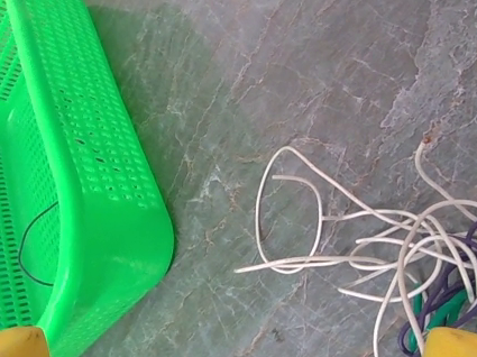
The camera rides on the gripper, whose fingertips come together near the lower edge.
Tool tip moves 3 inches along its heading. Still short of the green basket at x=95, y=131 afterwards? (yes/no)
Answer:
yes
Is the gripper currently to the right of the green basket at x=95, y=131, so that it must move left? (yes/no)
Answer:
yes
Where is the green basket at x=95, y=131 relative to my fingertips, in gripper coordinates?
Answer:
left by 3.5 inches / down by 0.9 inches / forward by 7.9 inches
